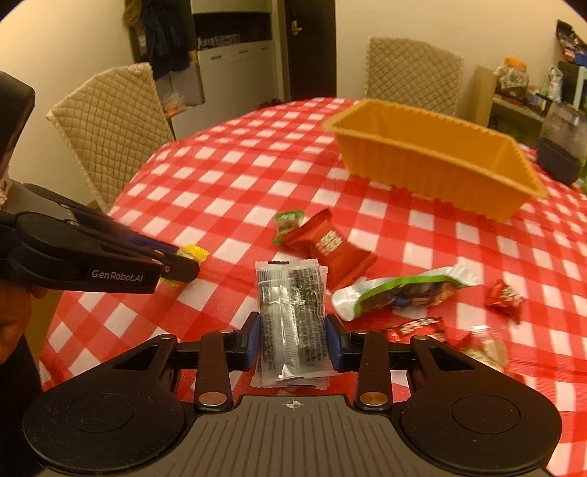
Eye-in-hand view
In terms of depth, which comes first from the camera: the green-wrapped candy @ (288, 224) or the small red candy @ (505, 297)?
the small red candy

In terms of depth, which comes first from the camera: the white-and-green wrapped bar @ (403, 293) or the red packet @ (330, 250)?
the white-and-green wrapped bar

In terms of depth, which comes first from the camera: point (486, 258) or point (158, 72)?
point (486, 258)

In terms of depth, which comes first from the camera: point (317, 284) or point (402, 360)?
point (402, 360)

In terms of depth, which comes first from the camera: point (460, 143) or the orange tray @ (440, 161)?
the orange tray @ (440, 161)

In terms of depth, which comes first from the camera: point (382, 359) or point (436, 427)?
point (436, 427)

